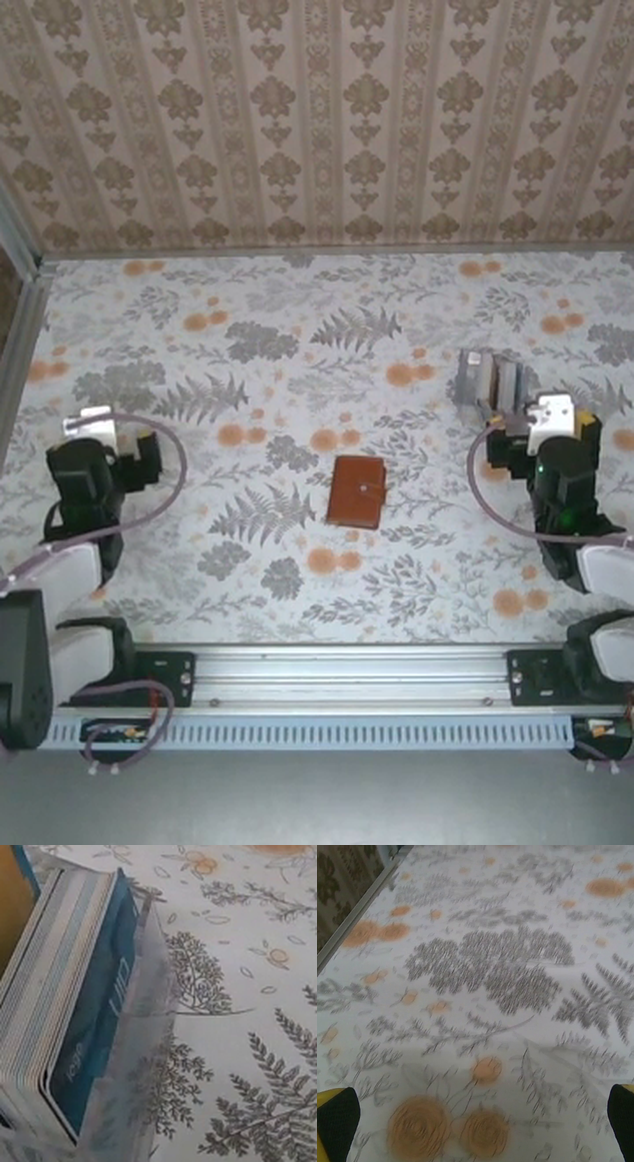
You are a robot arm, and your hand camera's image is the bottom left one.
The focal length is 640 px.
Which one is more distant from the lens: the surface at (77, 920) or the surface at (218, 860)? surface at (218, 860)
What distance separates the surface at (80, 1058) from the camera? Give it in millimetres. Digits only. 171
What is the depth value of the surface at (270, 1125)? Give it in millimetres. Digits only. 224
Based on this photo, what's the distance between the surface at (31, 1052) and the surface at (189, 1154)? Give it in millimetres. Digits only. 77
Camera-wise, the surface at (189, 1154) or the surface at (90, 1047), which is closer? surface at (90, 1047)
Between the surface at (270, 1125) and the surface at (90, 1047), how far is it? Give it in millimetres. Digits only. 80
